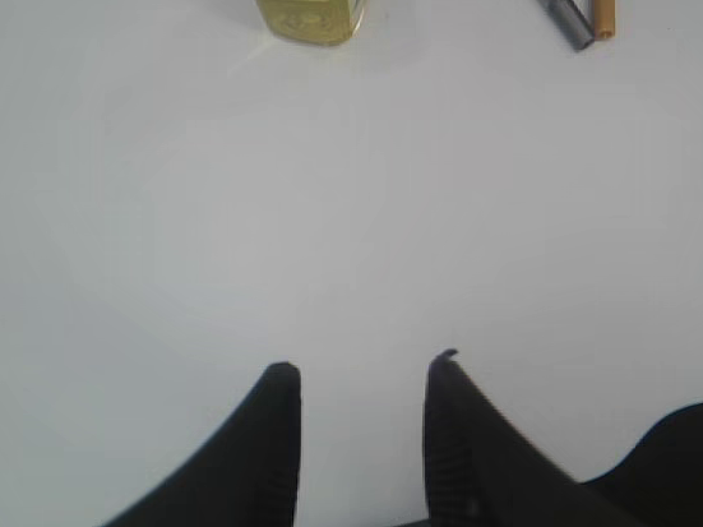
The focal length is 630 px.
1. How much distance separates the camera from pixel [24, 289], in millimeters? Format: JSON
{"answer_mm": 374}
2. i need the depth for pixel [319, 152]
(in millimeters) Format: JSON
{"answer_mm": 375}
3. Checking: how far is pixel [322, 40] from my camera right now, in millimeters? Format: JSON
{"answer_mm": 380}
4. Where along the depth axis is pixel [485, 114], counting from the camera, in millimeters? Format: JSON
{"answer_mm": 373}
